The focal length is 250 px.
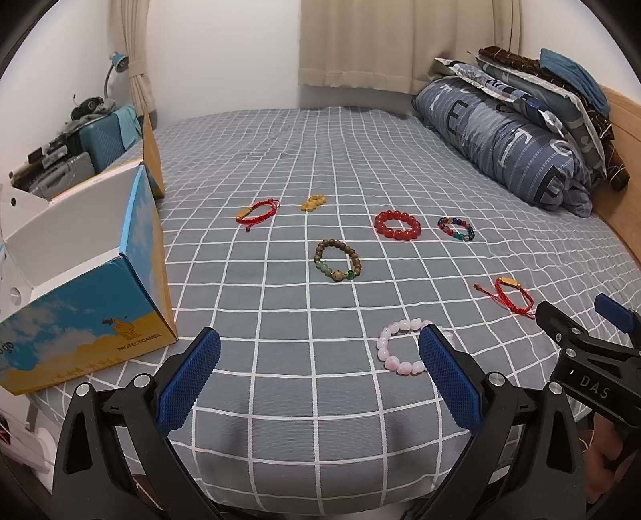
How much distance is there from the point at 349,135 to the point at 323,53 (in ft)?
1.548

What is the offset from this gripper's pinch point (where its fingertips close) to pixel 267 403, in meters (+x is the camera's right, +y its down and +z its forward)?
(-0.040, 0.075, 0.035)

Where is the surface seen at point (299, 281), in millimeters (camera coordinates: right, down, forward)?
(-21, 22, 274)

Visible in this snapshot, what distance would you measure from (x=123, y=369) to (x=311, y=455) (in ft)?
0.657

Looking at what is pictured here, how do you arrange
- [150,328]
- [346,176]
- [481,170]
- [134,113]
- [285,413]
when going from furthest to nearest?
[134,113] → [481,170] → [346,176] → [150,328] → [285,413]

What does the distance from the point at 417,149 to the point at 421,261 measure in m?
0.668

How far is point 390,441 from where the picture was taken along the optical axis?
140mm

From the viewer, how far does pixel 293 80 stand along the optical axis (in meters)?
0.969

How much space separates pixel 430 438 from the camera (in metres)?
0.137

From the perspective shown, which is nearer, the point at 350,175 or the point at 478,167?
the point at 350,175

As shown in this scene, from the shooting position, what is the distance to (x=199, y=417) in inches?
5.96

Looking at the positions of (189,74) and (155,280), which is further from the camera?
(189,74)

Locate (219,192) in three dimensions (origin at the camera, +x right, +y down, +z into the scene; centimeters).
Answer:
(-20.4, -14.4, 46.2)

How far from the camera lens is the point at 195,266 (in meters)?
0.288

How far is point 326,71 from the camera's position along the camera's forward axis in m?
0.867

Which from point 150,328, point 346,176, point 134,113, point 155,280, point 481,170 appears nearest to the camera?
point 150,328

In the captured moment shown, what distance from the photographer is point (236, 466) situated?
12.6 cm

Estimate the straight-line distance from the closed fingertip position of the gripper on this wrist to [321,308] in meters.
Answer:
0.115

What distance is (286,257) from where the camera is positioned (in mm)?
302

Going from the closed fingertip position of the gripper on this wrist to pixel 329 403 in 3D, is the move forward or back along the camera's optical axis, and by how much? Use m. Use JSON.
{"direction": "forward", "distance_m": 0.036}

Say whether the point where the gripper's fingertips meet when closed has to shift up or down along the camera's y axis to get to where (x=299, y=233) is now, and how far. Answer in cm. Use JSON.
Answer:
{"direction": "up", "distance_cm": 7.6}

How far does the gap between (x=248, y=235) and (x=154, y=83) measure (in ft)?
4.474

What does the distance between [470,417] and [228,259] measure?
0.978 feet

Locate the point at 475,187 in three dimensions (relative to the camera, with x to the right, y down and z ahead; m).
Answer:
(0.419, -0.200, 0.539)

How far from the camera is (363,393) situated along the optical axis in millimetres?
173

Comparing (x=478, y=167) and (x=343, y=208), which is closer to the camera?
(x=343, y=208)

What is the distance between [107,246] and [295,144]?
636 millimetres
